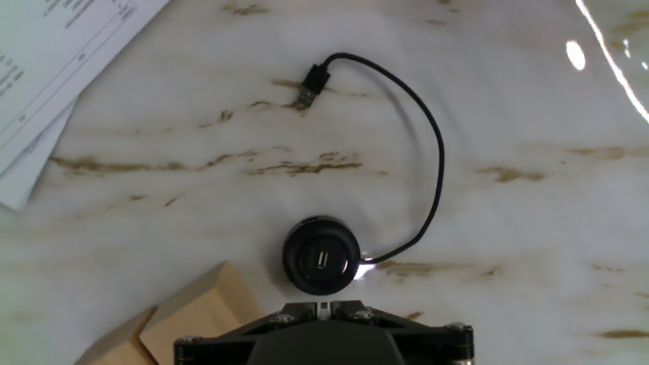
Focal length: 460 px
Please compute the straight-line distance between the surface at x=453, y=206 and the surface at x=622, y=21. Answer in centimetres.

19 centimetres.

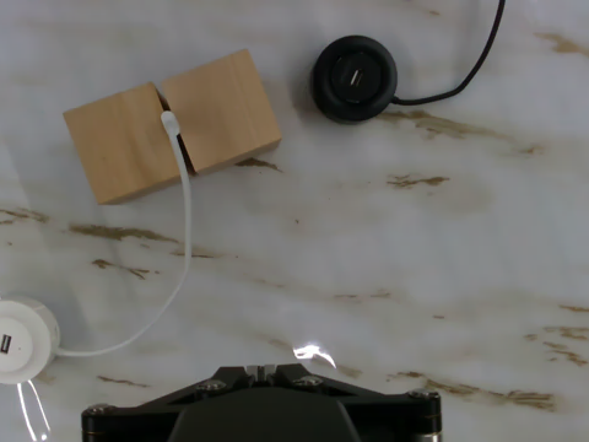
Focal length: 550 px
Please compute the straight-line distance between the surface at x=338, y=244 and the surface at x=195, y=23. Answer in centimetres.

19 centimetres.

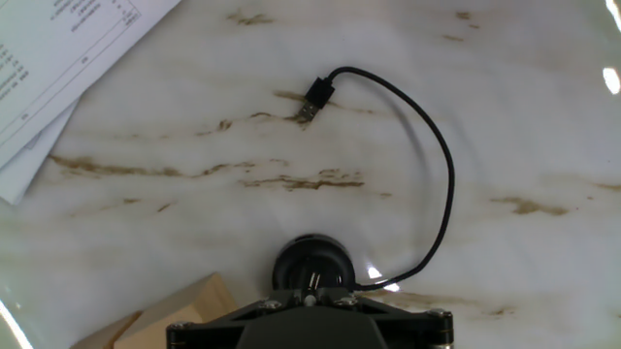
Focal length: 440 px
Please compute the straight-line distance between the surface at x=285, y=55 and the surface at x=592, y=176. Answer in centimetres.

24 centimetres.

